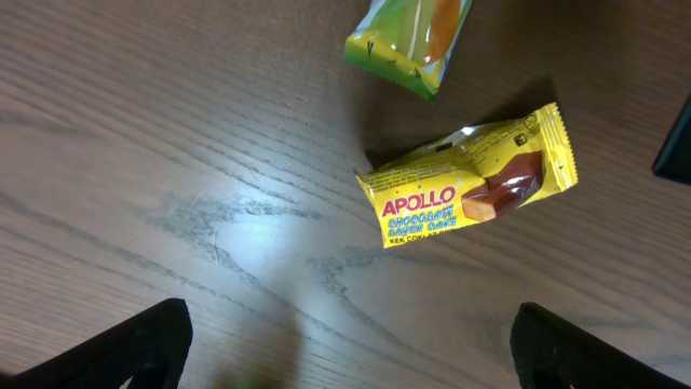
- remaining TCP advance to the yellow Apollo packet @ (500, 165): 9.5 cm
- L/R of the green packet @ (402, 41) w.r.t. gripper: right
- lateral correction for the yellow Apollo packet @ (500, 165): right
- the green packet @ (402, 41) vert. offset from the tool axis, wrist cam: up by 6.5 cm
